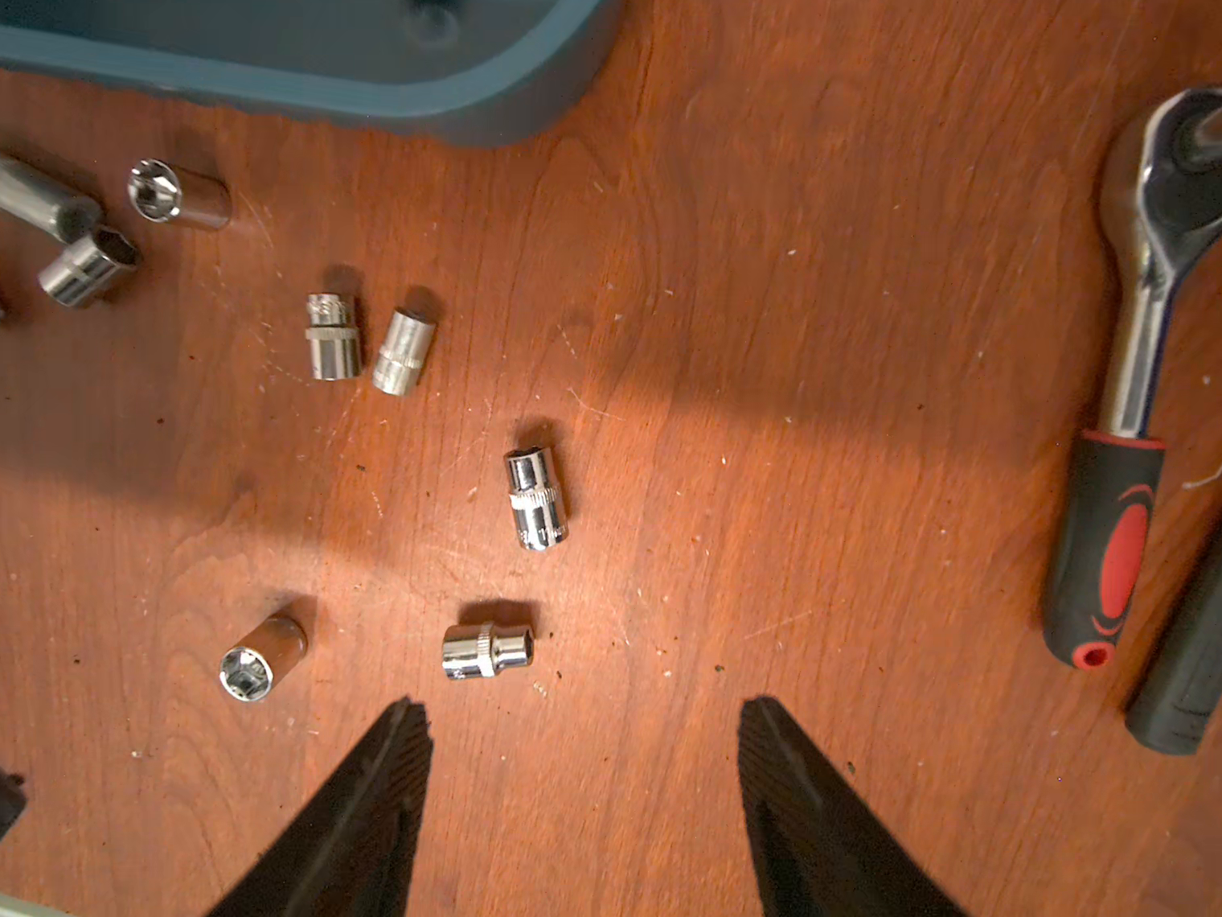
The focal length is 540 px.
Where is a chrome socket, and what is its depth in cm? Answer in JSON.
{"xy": [534, 472], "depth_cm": 16.9}
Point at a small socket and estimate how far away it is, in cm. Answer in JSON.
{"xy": [480, 650], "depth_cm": 18.1}
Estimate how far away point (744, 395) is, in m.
0.173
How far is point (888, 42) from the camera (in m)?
0.153
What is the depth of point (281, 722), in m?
0.211
